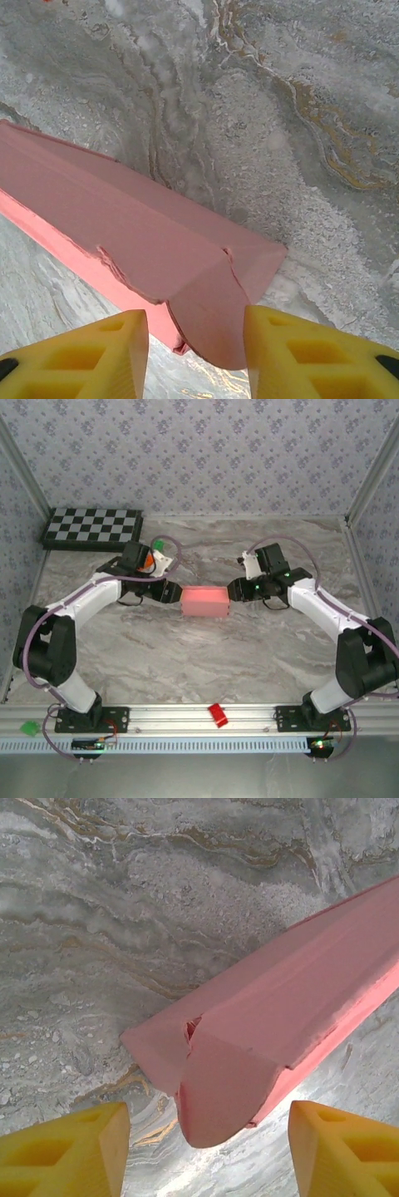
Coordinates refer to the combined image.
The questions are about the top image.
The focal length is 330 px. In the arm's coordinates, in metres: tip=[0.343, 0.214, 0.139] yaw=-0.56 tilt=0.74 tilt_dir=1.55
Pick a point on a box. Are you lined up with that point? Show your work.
Box: at (116, 224)
Where the gripper would land if lowered straight down: (195, 322)
Offset right in the picture ≈ -0.027 m
Offset up in the picture ≈ 0.029 m
Picture right, in the arm's axes = (cos(yaw), sin(yaw)) = (cos(-0.56), sin(-0.56)) = (0.847, -0.531)
Picture up, in the arm's axes = (-sin(yaw), cos(yaw)) = (0.531, 0.847)
Move = offset right × picture right + offset up × picture up = -0.027 × (0.847, -0.531) + 0.029 × (0.531, 0.847) = (-0.007, 0.039) m
Goal = tip + move = (0.343, 0.214) + (-0.007, 0.039) = (0.336, 0.253) m
Length of the move = √((-0.007)² + 0.039²) = 0.040 m
Lined up (within 0.02 m)? 0.040 ≥ 0.02, so no
